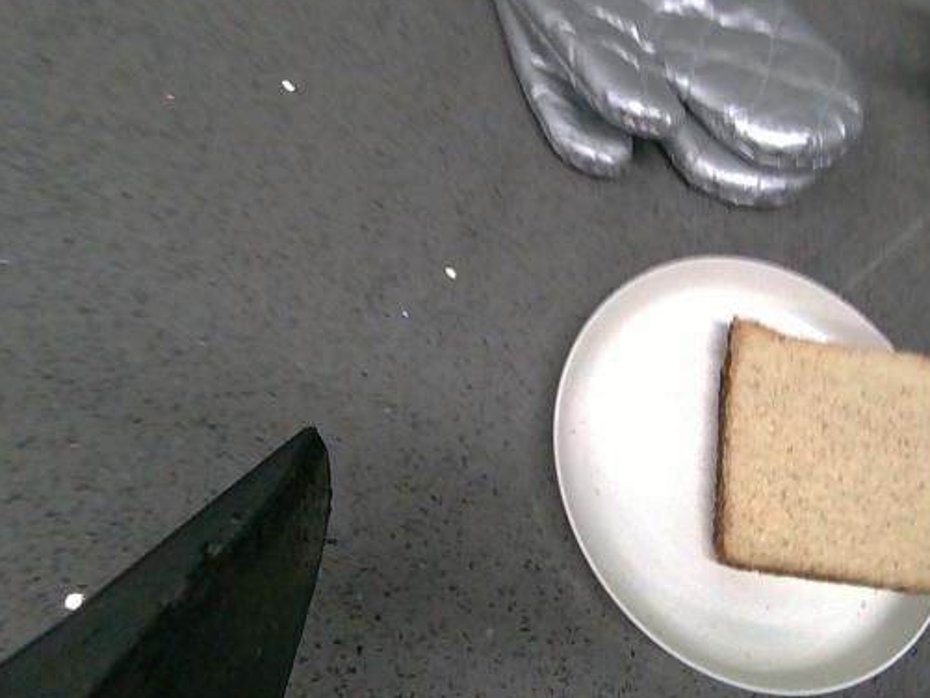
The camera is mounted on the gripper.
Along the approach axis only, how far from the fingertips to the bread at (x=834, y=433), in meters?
~0.174m
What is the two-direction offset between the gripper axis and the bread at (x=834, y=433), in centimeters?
11.0cm to the right, then 14.0cm down
